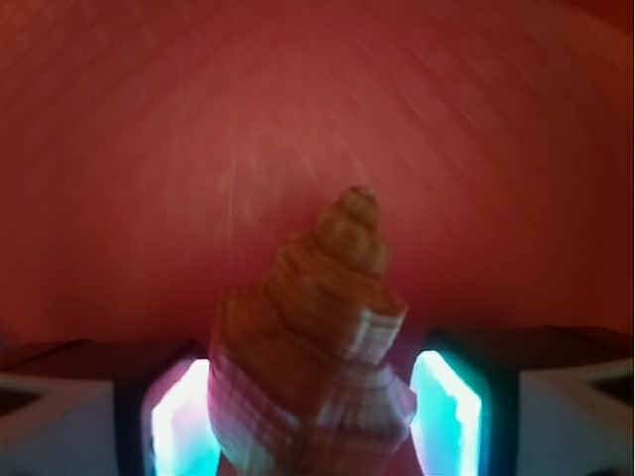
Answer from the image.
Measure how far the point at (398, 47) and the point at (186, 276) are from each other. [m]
0.095

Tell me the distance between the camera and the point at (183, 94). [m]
0.097

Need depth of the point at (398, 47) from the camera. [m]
0.096

